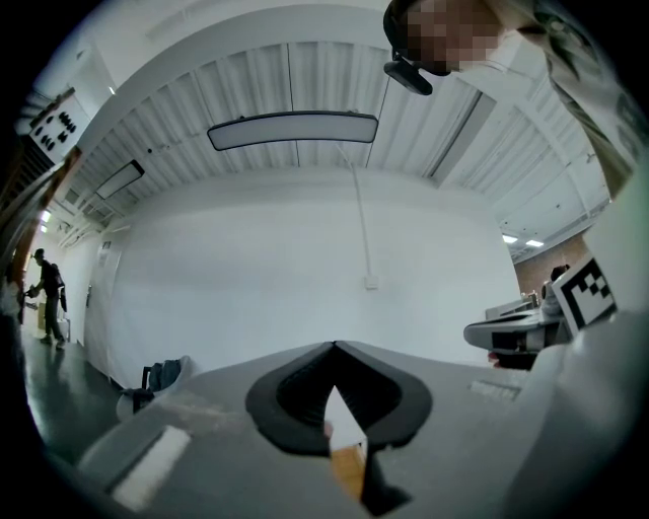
nearest to cam (the surface at x=462, y=210|the surface at x=329, y=243) = surface at x=329, y=243
d(the surface at x=311, y=175, the surface at x=453, y=325) (m) = 1.81
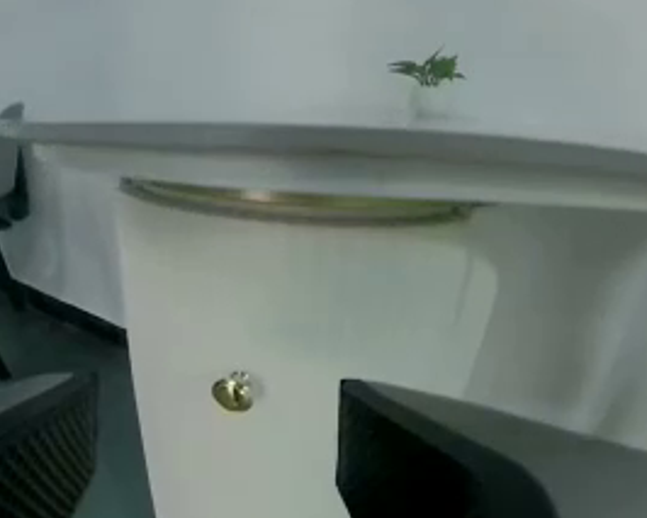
nearest to cam (the surface at x=475, y=178|the surface at x=178, y=62) = surface at x=475, y=178
d(the surface at x=86, y=261, the surface at x=475, y=178) (m) = 1.13
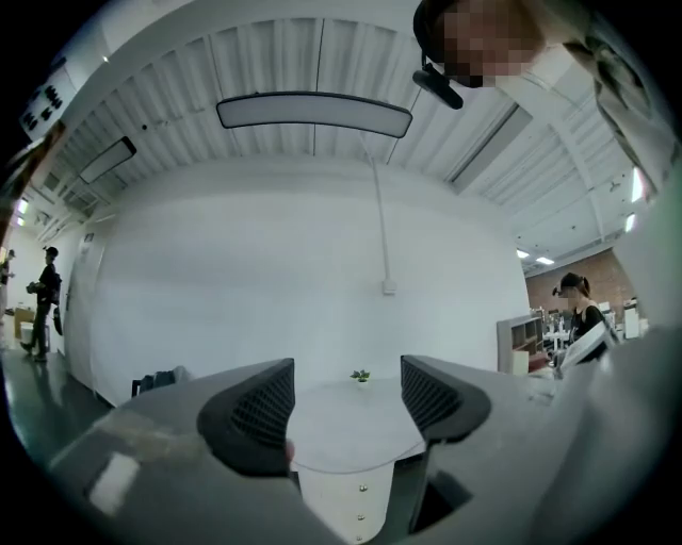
nearest to cam (the surface at x=463, y=203|the surface at x=328, y=348) = surface at x=328, y=348
d(the surface at x=363, y=335, the surface at x=463, y=203) (m) = 1.69
